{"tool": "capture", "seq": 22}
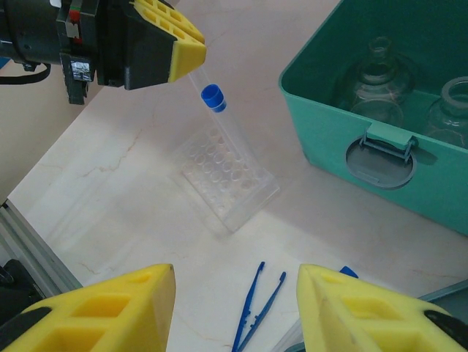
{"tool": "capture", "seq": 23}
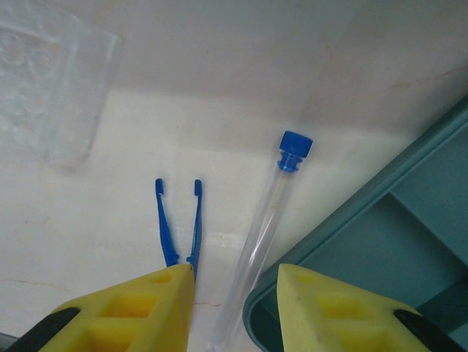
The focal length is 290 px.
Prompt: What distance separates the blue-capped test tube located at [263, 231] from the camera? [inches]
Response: 6.8

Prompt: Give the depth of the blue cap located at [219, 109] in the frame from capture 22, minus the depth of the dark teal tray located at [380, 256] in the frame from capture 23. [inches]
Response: 2.7

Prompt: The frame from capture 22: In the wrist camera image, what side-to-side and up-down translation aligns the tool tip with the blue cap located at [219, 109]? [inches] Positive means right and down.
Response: [-0.5, -0.7]

